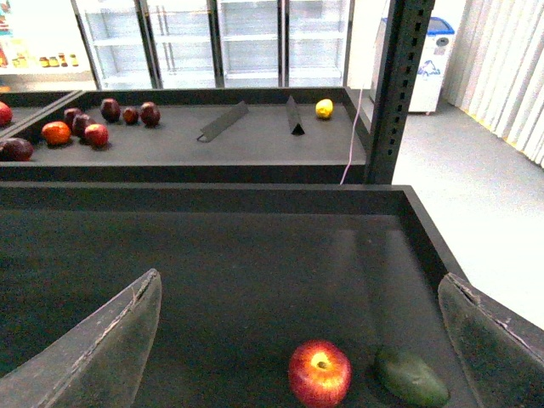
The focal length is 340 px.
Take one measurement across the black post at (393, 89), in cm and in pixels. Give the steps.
Real size ≈ 7.0 cm
Endpoints: (377, 86), (411, 94)
Apparent size = √((411 - 377)² + (94 - 86)²) = 35 px
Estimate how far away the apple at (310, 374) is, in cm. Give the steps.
Real size ≈ 8.0 cm
Endpoints: (288, 374), (350, 374)
Apparent size = 350 - 288 = 62 px
Distance from the camera = focal length · real size / apparent size = 340 · 8.0 / 62 = 43.9 cm
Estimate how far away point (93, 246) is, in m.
0.720
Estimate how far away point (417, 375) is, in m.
0.431
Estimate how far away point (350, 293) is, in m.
0.607
